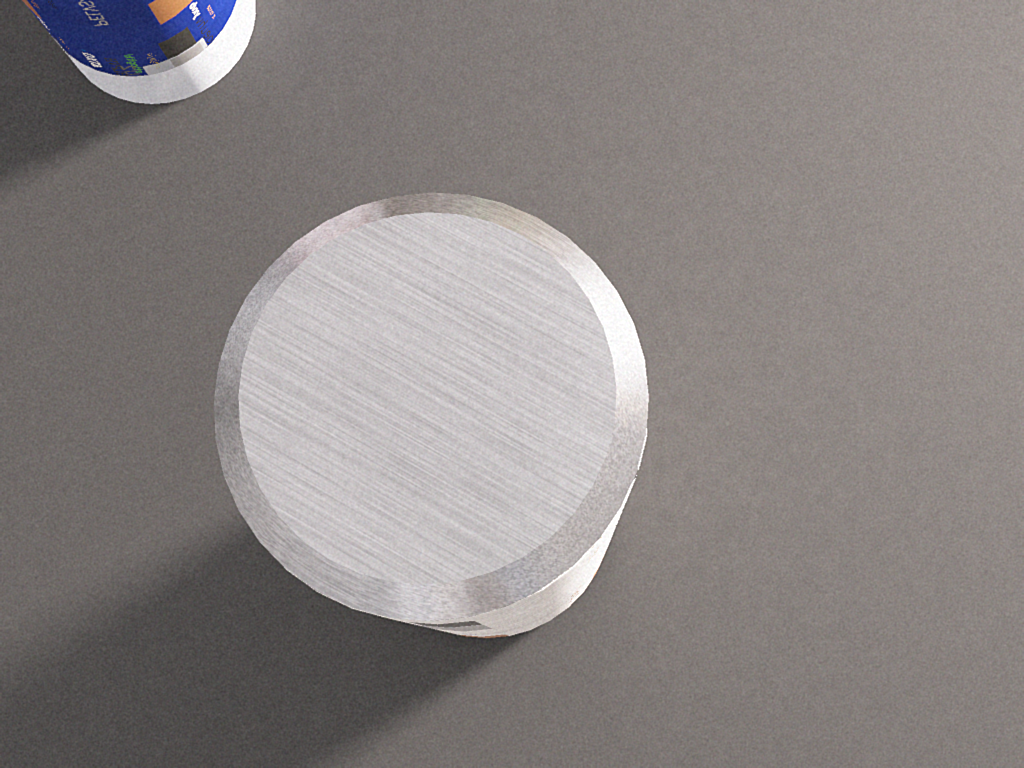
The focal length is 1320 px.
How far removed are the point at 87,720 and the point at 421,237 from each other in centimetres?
17.1

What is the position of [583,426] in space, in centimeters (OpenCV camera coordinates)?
(0.8, 0.5, 15.5)

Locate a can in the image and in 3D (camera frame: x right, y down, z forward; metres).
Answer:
(434, 413), at (-0.009, 0.003, 0.156)

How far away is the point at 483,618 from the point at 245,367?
4.3cm

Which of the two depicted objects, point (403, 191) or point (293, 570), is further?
point (403, 191)

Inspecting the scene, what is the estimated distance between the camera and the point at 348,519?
0.503 feet

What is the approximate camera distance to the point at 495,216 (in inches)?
6.36

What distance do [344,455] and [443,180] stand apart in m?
0.158

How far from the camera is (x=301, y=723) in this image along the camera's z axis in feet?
0.918

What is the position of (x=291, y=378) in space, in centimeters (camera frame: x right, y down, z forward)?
(-2.6, -0.1, 15.7)

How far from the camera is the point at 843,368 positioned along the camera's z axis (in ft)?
0.955

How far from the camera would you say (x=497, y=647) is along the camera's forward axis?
0.281 m

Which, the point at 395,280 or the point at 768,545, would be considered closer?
the point at 395,280

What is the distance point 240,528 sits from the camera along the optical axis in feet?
0.947

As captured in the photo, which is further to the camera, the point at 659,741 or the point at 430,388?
the point at 659,741

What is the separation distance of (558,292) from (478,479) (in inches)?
0.96

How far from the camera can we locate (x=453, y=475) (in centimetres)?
15.4

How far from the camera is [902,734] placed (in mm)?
275
